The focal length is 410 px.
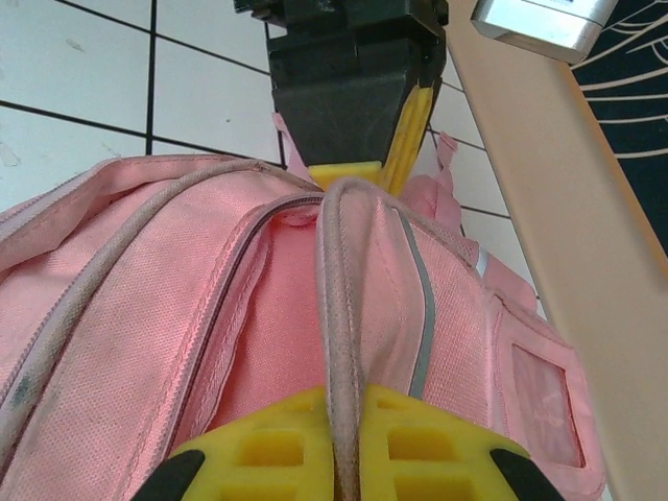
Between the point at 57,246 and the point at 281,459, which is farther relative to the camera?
the point at 57,246

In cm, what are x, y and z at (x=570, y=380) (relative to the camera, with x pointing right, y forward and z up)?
(18.6, 32.1, -9.8)

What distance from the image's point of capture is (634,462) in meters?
0.39

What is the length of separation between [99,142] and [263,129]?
0.12 meters

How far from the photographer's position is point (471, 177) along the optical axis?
479 mm

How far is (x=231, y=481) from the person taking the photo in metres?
0.06

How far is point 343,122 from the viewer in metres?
0.17

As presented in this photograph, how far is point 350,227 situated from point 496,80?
553 mm

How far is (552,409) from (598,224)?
24.3 cm

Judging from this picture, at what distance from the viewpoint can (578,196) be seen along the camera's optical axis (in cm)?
46.2

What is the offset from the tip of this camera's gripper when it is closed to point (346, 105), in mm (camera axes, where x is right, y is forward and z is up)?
(3, 73, 94)

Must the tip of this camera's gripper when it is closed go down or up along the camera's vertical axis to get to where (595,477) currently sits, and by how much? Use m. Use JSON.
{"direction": "down", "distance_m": 0.120}

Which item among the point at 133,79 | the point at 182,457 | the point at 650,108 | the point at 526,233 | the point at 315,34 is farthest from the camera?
the point at 526,233

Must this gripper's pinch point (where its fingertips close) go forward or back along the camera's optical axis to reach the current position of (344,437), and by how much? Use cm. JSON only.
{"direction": "back", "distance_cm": 2.5}

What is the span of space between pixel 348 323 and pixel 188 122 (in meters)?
0.26

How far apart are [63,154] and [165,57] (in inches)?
4.70

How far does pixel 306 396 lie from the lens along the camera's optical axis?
0.08 metres

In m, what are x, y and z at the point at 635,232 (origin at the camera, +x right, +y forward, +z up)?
(0.306, 0.414, 0.023)

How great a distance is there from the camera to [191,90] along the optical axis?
1.020ft

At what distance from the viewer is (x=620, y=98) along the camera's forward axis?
438 mm

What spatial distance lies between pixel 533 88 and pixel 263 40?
35.0 centimetres

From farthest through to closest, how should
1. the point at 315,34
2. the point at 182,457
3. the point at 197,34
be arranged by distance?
the point at 197,34, the point at 315,34, the point at 182,457

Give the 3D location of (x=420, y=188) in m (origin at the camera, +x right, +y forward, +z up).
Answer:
(0.086, 0.412, 0.066)

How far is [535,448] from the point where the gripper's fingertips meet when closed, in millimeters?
230

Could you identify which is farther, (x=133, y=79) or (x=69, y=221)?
(x=133, y=79)

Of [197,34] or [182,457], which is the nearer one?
[182,457]

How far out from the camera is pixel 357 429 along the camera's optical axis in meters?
0.07
